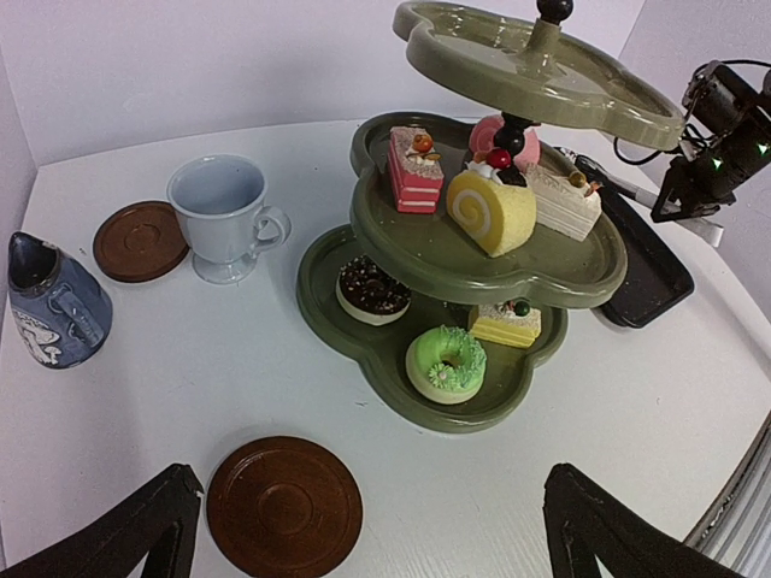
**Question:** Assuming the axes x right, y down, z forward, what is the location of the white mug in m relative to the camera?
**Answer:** [-0.145, -0.082, 0.352]

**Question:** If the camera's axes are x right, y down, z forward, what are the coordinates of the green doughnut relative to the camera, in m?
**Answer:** [0.062, 0.064, 0.339]

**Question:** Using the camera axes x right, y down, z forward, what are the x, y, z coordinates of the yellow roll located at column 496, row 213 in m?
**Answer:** [0.077, -0.043, 0.245]

